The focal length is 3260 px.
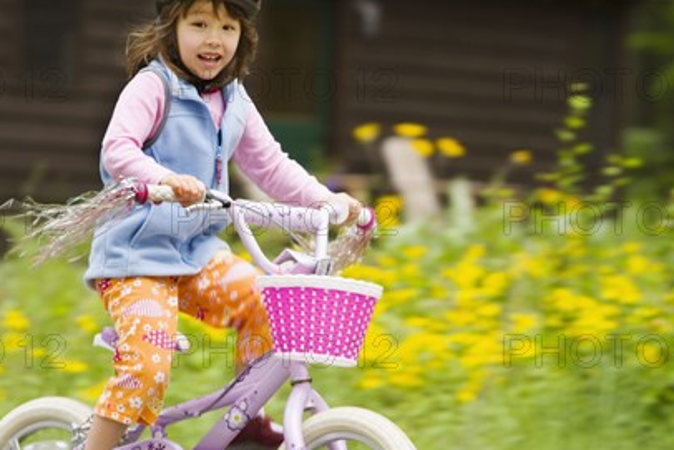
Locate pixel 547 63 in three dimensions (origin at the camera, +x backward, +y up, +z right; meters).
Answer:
(-35.90, 1.77, 2.31)

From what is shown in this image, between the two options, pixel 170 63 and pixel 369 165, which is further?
pixel 369 165

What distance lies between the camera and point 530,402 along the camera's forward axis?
12603 millimetres

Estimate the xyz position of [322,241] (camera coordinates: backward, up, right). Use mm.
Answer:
(-8531, -43, -37)

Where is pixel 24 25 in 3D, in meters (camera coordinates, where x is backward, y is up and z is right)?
(-30.18, 1.84, -2.89)

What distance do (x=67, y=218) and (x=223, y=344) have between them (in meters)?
5.95

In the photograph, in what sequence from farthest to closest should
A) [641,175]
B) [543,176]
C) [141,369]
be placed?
1. [641,175]
2. [543,176]
3. [141,369]

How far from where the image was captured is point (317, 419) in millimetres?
8651

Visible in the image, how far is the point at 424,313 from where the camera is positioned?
47.9 ft

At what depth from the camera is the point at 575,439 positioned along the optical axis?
12.2m

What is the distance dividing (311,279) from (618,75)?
28649 mm

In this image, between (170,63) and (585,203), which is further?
(585,203)

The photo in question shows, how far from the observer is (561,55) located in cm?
3609

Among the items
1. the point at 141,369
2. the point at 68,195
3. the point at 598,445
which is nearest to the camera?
the point at 141,369

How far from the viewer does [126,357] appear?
8.99 meters

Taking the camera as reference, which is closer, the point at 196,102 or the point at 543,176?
the point at 196,102

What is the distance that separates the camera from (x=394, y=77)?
3418cm

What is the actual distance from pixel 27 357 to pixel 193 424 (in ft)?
8.27

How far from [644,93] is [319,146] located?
78.0 feet

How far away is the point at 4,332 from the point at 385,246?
2145 millimetres

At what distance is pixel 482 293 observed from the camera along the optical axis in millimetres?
13983

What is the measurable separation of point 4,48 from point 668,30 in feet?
91.6

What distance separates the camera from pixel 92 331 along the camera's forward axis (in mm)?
14760
